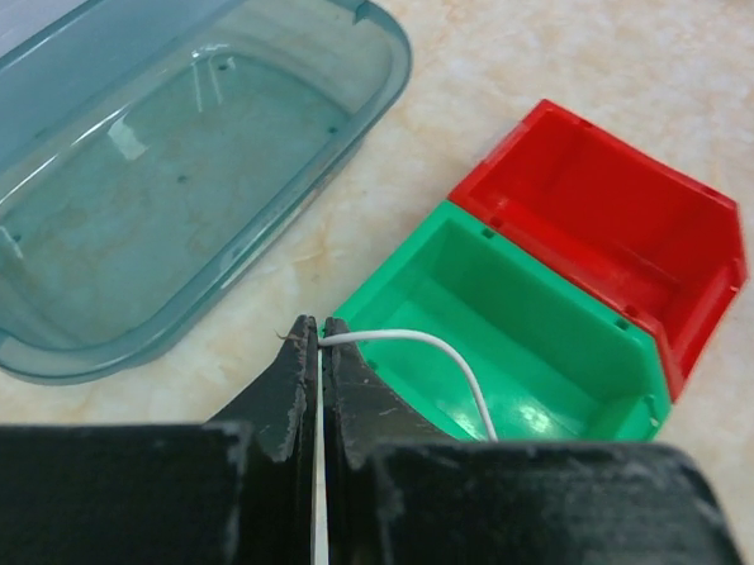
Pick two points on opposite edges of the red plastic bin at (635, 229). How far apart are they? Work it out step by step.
Actual span ≈ 17.9 cm
Edges: (513, 130), (721, 316)
Span in the image = sqrt((721 - 513)^2 + (316 - 130)^2) = 279 px
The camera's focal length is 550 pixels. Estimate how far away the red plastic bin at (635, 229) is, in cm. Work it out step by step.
Distance from the camera = focal length * actual span / span in the image = 550 * 17.9 / 279 = 35.3 cm
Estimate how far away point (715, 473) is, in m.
0.335
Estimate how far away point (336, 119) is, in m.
0.478
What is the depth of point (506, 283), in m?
0.338
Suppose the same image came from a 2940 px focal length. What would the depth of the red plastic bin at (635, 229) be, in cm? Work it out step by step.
Distance from the camera = focal length * actual span / span in the image = 2940 * 17.9 / 279 = 188.6 cm
